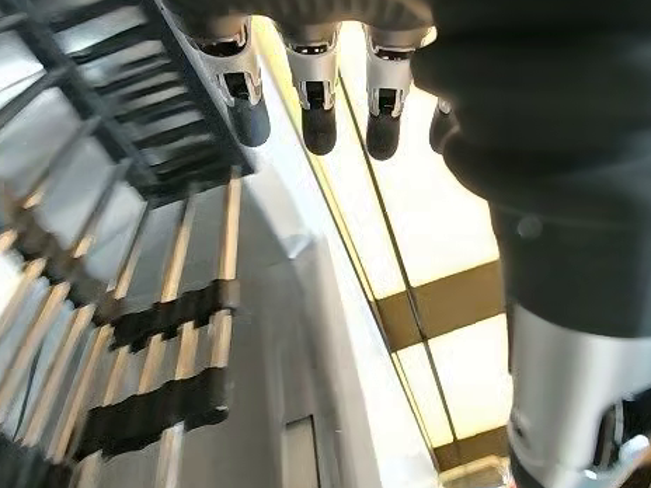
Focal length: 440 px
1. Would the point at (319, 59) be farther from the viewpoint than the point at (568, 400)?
yes
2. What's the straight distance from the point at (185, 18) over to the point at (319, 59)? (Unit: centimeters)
6.9cm
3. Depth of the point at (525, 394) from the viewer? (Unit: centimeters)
7.6cm
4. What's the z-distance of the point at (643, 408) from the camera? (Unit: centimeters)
6.8cm
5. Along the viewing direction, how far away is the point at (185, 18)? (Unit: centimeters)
9.7cm
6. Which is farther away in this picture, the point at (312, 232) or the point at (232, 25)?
the point at (312, 232)
